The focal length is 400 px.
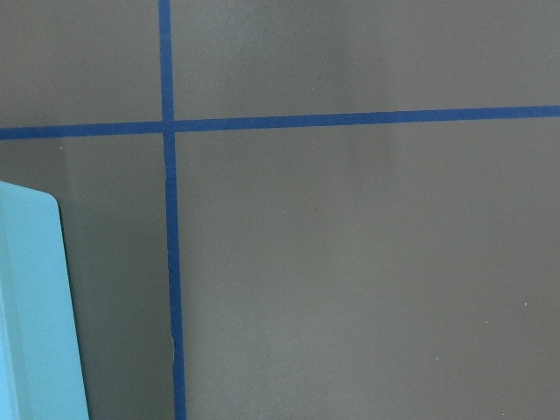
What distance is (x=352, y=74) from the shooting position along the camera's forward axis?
1.171ft

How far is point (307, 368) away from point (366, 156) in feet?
0.641

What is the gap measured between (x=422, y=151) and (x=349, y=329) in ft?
0.560

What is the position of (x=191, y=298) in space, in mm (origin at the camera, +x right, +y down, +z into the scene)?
(-78, 79, 353)

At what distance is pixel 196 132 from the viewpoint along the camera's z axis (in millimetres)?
353

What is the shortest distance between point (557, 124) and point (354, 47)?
0.644 feet

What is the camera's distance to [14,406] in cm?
24.0

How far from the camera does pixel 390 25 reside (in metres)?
0.358

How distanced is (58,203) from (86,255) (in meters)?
0.051

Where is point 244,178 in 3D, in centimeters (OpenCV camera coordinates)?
(-3.1, -2.6, 35.4)

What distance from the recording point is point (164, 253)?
1.155 ft

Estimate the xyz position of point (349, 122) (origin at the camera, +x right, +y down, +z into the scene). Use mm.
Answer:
(61, -76, 357)

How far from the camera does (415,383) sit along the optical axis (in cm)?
36.0

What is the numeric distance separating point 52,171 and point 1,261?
122 mm

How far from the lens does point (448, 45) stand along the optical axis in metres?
0.360

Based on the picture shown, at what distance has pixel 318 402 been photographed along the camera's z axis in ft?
1.172

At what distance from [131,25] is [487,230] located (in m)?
0.363

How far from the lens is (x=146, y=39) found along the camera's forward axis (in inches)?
13.83
